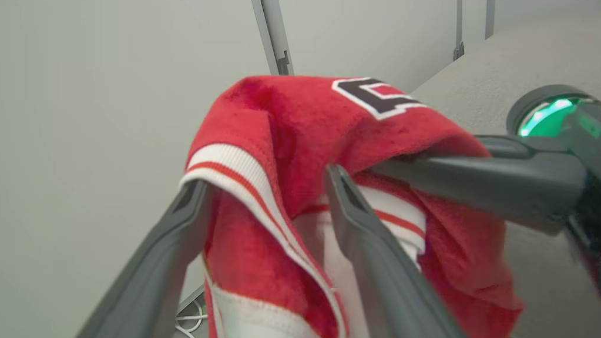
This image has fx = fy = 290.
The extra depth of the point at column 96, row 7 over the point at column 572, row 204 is 0.32 m.
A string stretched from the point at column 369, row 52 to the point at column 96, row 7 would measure 0.79 m.
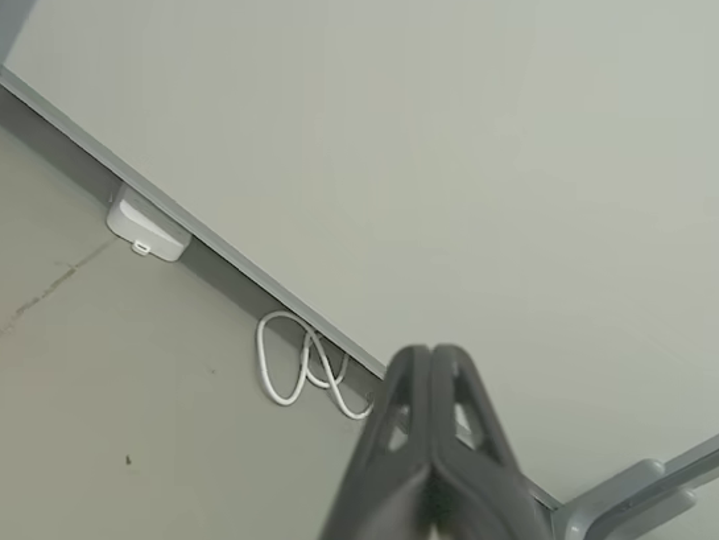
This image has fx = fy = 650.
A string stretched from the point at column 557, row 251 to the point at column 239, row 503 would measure 0.45 m.
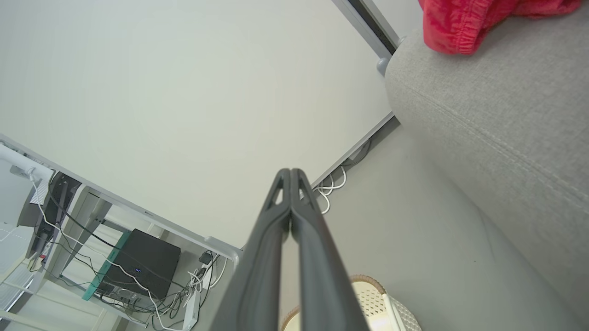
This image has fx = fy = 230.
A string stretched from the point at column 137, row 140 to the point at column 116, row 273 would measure 1.50 m.
